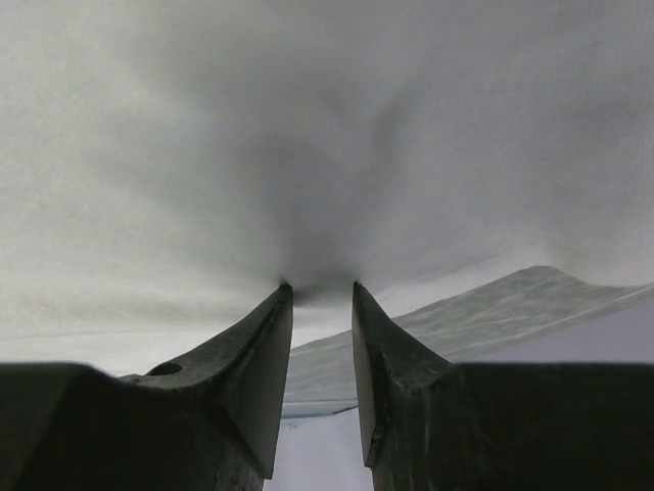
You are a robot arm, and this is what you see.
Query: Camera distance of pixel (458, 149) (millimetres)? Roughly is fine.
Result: Roughly 98 millimetres.
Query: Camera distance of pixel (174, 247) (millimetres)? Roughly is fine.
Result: Roughly 113 millimetres.
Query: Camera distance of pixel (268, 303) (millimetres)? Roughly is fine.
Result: Roughly 122 millimetres.
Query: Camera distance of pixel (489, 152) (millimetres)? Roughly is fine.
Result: Roughly 101 millimetres.
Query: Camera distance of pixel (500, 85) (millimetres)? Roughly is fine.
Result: Roughly 82 millimetres.
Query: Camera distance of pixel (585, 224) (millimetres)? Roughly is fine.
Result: Roughly 142 millimetres.
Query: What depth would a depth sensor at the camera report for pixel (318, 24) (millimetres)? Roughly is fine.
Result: 64 millimetres, roughly.
